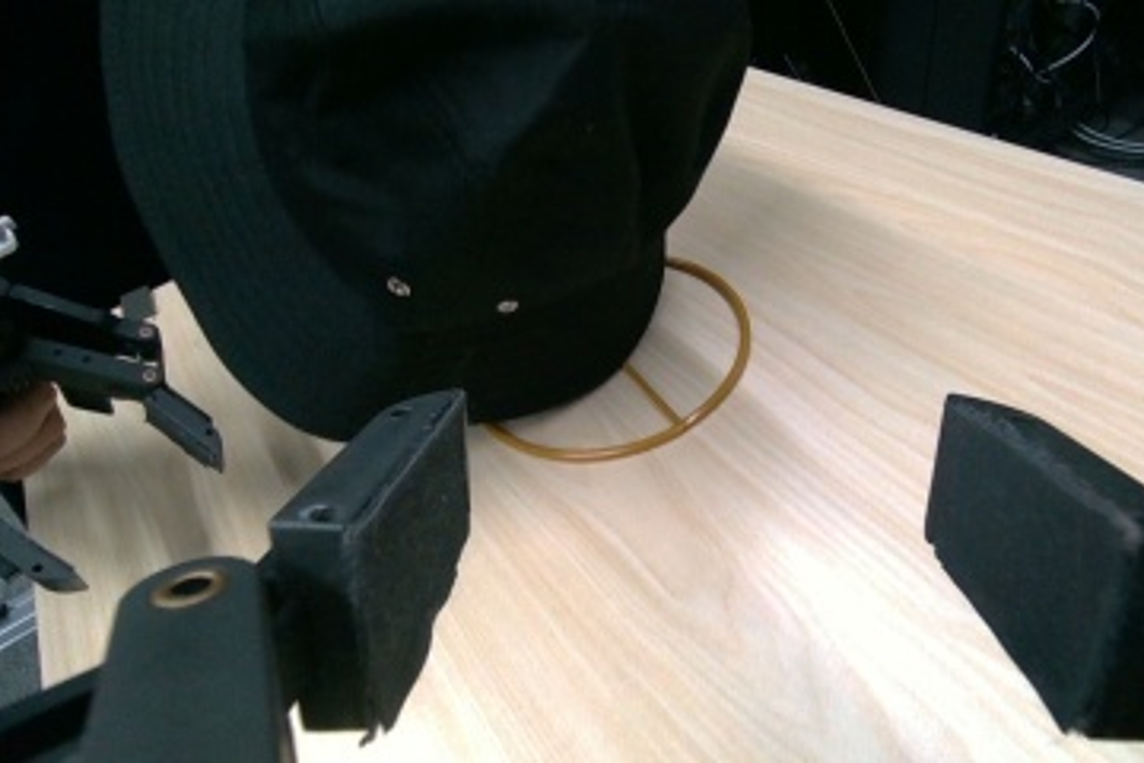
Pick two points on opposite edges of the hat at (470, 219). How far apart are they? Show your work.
Actual size ≈ 20.6 cm
Opposite edges: (144, 219), (675, 219)
Size in the image = 675 − 144 = 531 px
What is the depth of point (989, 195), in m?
0.413
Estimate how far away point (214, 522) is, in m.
0.349
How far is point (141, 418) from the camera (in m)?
0.418
